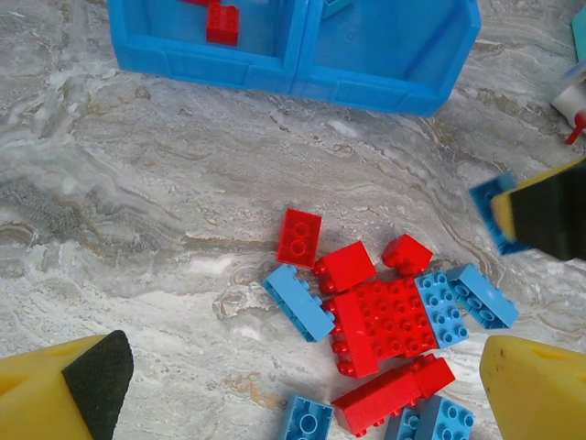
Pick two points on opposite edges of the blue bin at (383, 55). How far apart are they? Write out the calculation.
Physical size ≈ 30.6 cm
Opposite edges: (117, 58), (465, 58)
Apparent size = 465 - 117 = 348 px
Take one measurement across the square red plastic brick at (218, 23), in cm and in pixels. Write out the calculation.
Physical size ≈ 3.0 cm
Opposite edges: (207, 22), (238, 25)
Apparent size = √((238 - 207)² + (25 - 22)²) = 31 px
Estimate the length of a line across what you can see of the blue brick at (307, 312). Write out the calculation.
Physical size ≈ 6.3 cm
Opposite edges: (274, 271), (326, 336)
Apparent size = √((326 - 274)² + (336 - 271)²) = 83 px
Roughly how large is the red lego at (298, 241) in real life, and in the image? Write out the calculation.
Physical size ≈ 4.6 cm
Opposite edges: (294, 264), (305, 212)
Apparent size = √((305 - 294)² + (264 - 212)²) = 53 px
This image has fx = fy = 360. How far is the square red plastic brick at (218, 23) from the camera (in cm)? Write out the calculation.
Depth = focal length · physical size / apparent size = 360 · 3.0 / 31 = 34.8 cm
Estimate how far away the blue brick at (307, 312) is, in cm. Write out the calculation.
Depth = focal length · physical size / apparent size = 360 · 6.3 / 83 = 27.3 cm
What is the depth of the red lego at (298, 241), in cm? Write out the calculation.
Depth = focal length · physical size / apparent size = 360 · 4.6 / 53 = 31.2 cm
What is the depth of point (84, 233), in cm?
28.9
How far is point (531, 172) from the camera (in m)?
0.420
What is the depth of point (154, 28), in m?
0.359
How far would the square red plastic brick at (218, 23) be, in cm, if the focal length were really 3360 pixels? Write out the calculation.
Depth = focal length · physical size / apparent size = 3360 · 3.0 / 31 = 325.2 cm
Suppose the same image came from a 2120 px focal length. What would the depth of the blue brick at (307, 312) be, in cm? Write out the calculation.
Depth = focal length · physical size / apparent size = 2120 · 6.3 / 83 = 160.9 cm
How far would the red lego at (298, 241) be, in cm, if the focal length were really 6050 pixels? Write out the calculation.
Depth = focal length · physical size / apparent size = 6050 · 4.6 / 53 = 525.1 cm
